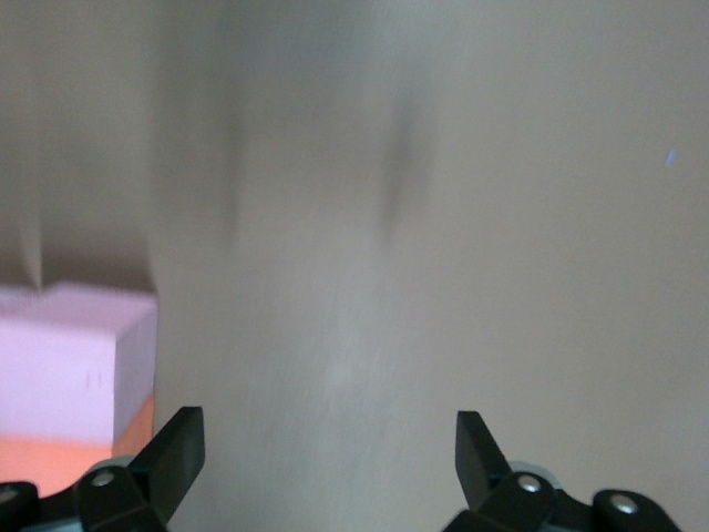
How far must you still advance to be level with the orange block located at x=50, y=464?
60 mm
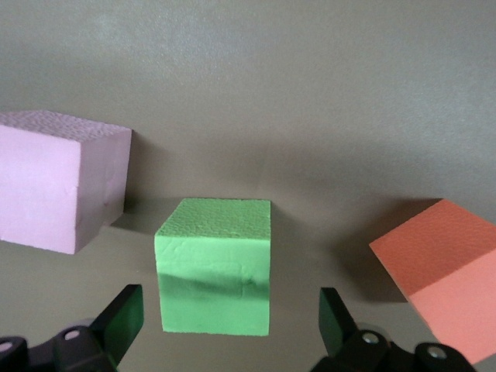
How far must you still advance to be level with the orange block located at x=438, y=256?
8 mm
